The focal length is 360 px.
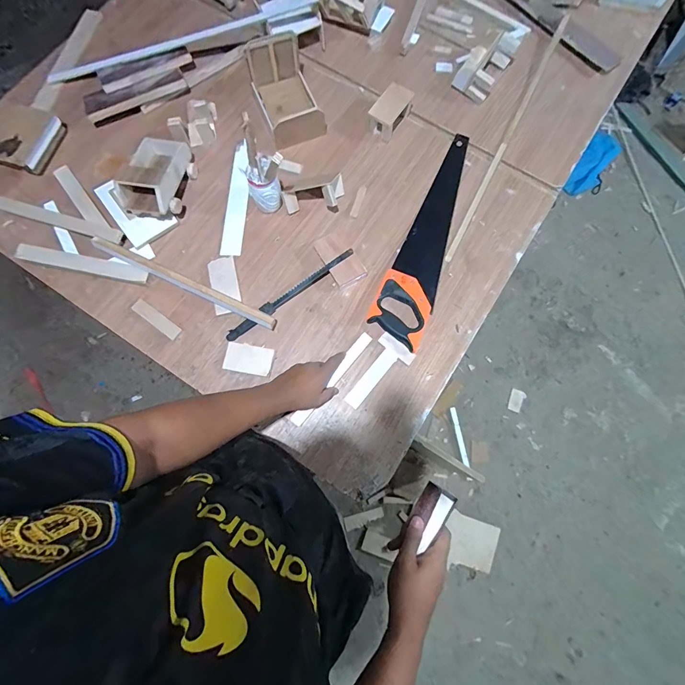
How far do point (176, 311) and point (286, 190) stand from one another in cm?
33.5

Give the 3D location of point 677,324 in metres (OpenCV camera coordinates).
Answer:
(1.395, -0.077, 1.503)

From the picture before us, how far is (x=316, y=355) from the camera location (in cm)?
71.5

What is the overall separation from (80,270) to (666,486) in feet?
6.36

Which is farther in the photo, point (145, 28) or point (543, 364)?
point (543, 364)

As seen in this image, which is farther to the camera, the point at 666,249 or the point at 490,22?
the point at 666,249

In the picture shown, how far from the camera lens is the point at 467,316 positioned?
2.422 feet

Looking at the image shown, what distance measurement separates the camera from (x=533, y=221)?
2.588 feet

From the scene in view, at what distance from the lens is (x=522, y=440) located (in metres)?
1.39

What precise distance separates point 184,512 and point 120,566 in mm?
89

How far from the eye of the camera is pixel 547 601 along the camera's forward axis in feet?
4.15

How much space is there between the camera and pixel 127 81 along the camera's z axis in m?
0.81

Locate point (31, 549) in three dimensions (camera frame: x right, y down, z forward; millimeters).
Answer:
(-162, 108, 188)

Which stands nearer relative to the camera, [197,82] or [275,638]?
[275,638]

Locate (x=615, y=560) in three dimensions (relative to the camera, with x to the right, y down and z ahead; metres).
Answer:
(0.977, 0.778, 1.289)

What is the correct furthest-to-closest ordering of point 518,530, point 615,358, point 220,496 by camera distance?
point 615,358 → point 518,530 → point 220,496

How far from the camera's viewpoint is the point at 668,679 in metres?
1.20

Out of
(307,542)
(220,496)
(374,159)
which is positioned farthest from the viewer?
(374,159)

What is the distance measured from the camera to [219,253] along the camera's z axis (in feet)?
2.50

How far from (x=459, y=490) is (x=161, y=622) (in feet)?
4.20

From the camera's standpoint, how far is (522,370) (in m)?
1.44

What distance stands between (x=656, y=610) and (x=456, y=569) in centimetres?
68.7

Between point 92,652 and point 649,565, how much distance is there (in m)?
1.76
